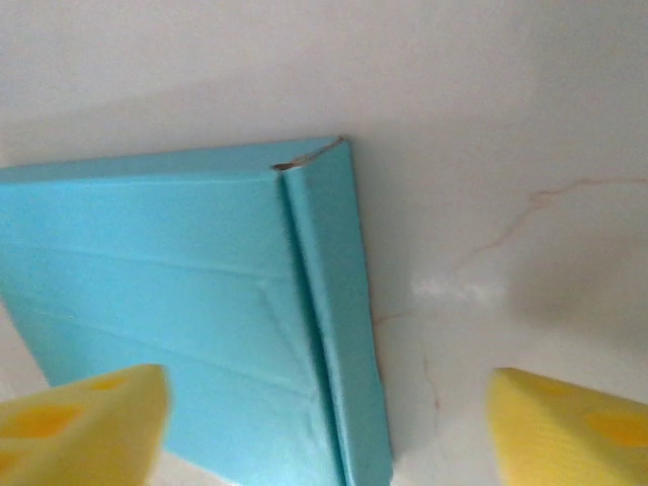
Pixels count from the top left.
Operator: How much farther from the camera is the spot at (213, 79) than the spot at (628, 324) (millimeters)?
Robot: The spot at (213, 79) is farther from the camera than the spot at (628, 324) by 29 mm.
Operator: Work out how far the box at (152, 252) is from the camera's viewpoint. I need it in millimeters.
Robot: From the viewpoint of this photo, the box at (152, 252) is 122 mm away.
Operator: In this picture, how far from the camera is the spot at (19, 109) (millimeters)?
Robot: Along the camera's viewing axis, the spot at (19, 109) is 182 mm out.
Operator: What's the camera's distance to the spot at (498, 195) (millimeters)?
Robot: The estimated depth of the spot at (498, 195) from the camera is 95 mm.
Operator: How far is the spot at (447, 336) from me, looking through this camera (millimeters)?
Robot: The distance from the camera to the spot at (447, 336) comes out to 118 mm.
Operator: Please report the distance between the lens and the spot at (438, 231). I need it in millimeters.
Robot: The estimated depth of the spot at (438, 231) from the camera is 106 mm.
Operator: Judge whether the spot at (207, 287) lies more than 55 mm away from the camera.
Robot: Yes
